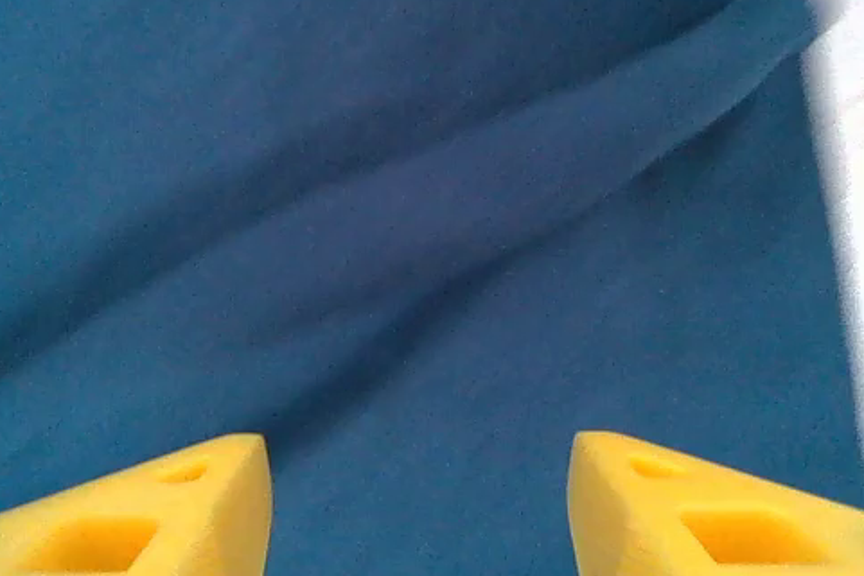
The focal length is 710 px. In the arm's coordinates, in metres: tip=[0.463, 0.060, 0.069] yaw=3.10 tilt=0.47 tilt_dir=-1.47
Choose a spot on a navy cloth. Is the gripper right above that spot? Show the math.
Navy cloth: at (349, 113)
Where the gripper would land: (434, 374)
Gap right in the image ≈ -0.017 m
Gap up in the image ≈ 0.053 m
Image right, in the arm's axes = (cos(yaw), sin(yaw)) = (cos(3.10), sin(3.10)) = (-0.999, 0.042)
Image up, in the arm's axes = (-sin(yaw), cos(yaw)) = (-0.042, -0.999)
Move = gap right × image right + gap up × image up = -0.017 × (-0.999, 0.042) + 0.053 × (-0.042, -0.999) = (0.015, -0.054) m
New position = tip + move = (0.463, 0.060) + (0.015, -0.054) = (0.478, 0.006) m
Length of the move = √(0.015² + (-0.054)²) = 0.056 m
Lined up (within 0.02 m)? 0.056 ≥ 0.02, so no
